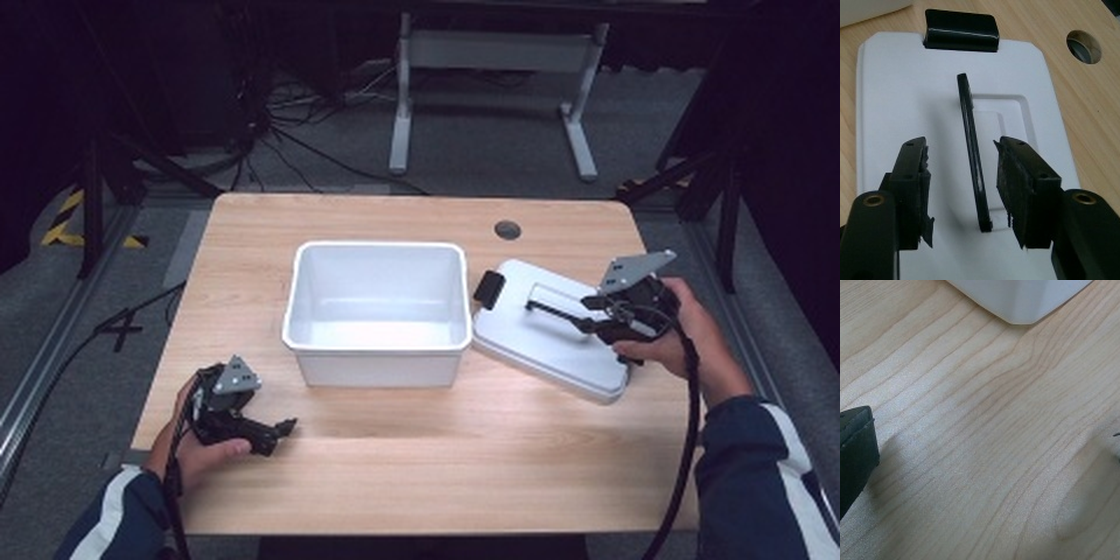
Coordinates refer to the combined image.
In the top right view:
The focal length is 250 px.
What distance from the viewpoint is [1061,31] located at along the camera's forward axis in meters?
0.327

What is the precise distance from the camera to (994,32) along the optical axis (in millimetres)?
236

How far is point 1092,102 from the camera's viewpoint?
307 millimetres

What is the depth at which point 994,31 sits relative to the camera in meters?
0.237

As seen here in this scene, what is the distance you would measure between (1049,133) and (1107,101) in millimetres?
122

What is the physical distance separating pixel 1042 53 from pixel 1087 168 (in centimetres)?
13.7

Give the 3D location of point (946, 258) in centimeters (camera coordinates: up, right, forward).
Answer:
(-7.9, -2.2, 16.8)

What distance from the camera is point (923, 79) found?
0.210 meters

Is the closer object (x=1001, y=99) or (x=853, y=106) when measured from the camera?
(x=853, y=106)

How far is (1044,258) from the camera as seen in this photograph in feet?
0.641

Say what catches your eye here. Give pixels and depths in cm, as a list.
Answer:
- flat white plastic lid (928, 99): 20.5 cm

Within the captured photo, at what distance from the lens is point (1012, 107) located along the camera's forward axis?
0.241 m

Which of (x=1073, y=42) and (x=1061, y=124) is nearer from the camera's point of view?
(x=1061, y=124)

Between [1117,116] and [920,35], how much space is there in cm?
23.7

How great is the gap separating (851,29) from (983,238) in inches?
8.55

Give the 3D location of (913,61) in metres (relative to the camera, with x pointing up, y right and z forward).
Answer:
(0.068, -0.057, 0.212)

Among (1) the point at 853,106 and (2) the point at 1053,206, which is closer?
(2) the point at 1053,206

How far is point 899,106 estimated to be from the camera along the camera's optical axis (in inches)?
7.63
